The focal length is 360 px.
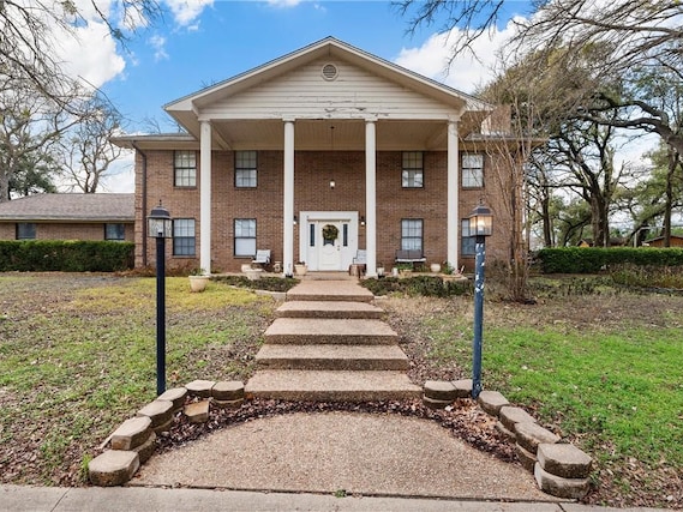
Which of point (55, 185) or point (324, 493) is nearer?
point (324, 493)

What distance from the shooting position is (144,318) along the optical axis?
6397 mm

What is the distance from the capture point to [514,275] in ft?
27.9

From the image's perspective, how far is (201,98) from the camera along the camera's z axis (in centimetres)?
1014

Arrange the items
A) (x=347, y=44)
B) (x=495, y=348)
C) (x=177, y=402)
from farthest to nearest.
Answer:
(x=347, y=44), (x=495, y=348), (x=177, y=402)

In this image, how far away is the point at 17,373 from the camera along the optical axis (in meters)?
3.94

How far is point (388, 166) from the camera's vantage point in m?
13.4

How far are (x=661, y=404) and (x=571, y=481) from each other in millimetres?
1809

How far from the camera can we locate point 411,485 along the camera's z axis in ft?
8.15

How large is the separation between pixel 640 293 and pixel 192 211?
14268 mm

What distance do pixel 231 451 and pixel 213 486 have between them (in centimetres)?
42

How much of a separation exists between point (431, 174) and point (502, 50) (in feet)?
22.1

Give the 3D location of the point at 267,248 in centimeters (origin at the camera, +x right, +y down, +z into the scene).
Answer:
(-275, -27, 1311)

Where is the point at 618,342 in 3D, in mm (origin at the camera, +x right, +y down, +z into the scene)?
(4078, 1271, 5404)

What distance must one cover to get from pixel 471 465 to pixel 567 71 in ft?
23.2

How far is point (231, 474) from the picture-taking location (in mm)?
2545

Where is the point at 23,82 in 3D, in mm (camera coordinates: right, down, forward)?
(-7767, -4249, 8553)

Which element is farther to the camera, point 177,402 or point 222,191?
point 222,191

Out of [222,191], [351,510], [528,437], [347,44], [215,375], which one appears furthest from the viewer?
[222,191]

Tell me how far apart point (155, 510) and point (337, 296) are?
514 centimetres

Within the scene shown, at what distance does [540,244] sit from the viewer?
33844 mm

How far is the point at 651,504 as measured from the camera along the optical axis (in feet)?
7.81

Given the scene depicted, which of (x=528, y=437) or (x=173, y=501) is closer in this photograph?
(x=173, y=501)
